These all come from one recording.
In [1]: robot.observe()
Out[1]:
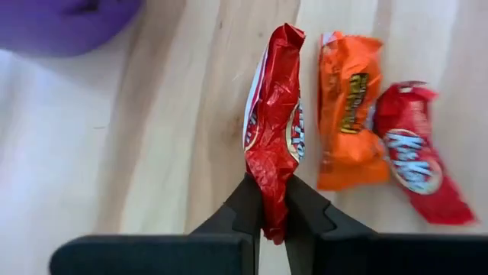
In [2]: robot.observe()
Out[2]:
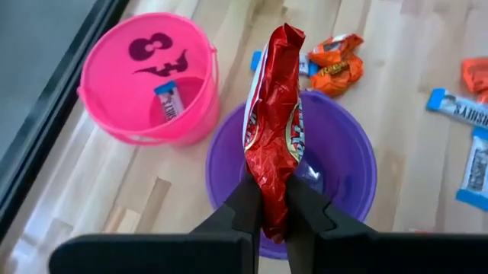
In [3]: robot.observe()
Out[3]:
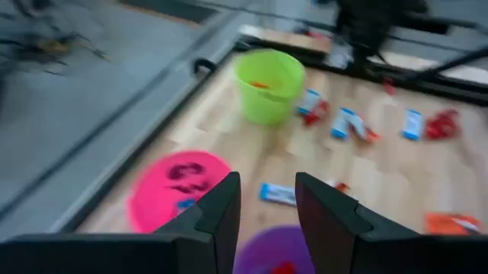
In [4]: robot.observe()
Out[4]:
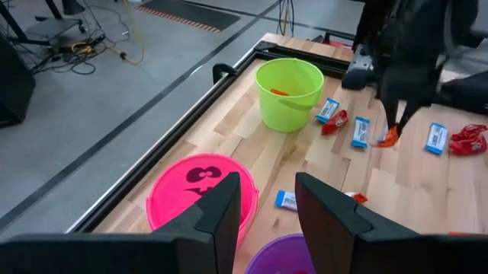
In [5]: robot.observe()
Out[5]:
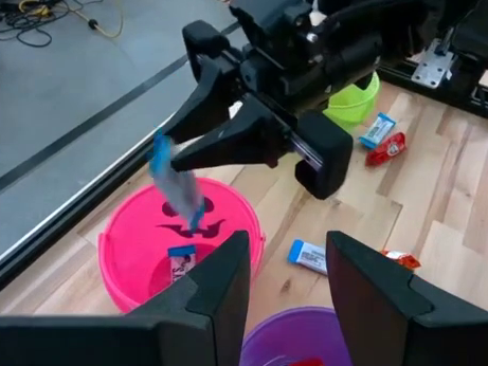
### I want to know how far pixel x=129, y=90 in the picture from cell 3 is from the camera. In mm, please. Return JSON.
{"estimate_mm": 2046}

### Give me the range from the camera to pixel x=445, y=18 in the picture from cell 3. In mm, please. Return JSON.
{"estimate_mm": 785}

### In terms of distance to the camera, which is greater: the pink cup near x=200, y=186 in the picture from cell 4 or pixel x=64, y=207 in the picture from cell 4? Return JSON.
{"estimate": "pixel x=64, y=207 in the picture from cell 4"}

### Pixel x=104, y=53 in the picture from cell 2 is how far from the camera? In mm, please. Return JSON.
{"estimate_mm": 286}

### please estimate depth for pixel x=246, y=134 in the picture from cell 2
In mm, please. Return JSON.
{"estimate_mm": 98}

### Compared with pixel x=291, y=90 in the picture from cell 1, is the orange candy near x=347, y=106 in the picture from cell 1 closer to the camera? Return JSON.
{"estimate": false}

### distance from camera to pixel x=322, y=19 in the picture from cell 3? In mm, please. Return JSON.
{"estimate_mm": 2860}

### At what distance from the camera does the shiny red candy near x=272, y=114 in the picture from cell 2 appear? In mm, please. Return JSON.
{"estimate_mm": 95}

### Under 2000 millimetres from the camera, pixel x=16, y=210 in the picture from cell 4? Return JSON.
{"estimate": true}

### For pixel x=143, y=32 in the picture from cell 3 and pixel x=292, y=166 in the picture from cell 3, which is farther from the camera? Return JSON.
{"estimate": "pixel x=143, y=32 in the picture from cell 3"}

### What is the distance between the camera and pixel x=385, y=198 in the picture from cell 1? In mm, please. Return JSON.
{"estimate_mm": 140}

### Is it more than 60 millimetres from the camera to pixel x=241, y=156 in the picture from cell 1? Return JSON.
{"estimate": true}

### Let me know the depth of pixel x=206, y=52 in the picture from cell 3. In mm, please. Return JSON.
{"estimate_mm": 2411}

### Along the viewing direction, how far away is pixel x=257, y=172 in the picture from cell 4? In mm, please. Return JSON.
{"estimate_mm": 497}

